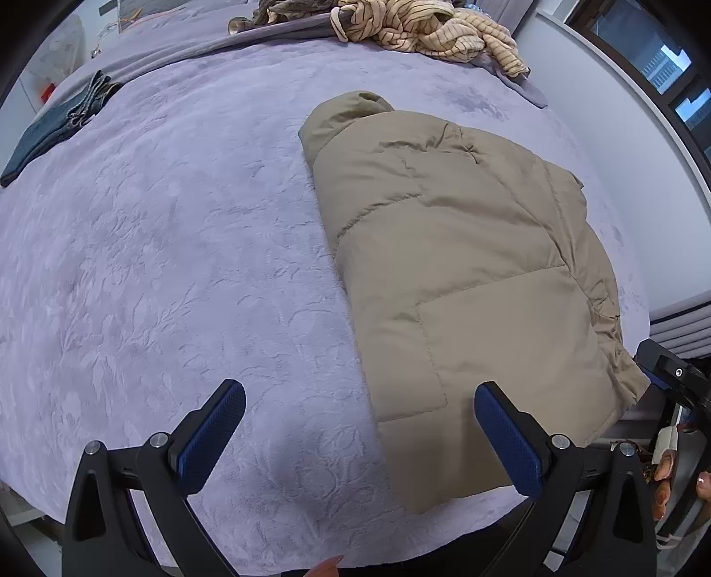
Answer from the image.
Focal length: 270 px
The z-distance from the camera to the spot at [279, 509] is 16.7 cm.
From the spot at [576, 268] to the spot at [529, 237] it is 5.3 cm.
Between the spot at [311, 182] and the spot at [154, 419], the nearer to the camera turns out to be the spot at [154, 419].
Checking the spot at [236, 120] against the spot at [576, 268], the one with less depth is the spot at [576, 268].
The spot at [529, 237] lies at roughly 15.8 cm from the camera.
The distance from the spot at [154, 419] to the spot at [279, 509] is 13.5 cm.
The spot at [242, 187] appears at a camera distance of 26.4 cm.
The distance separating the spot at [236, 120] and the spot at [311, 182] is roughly 17.0 cm.
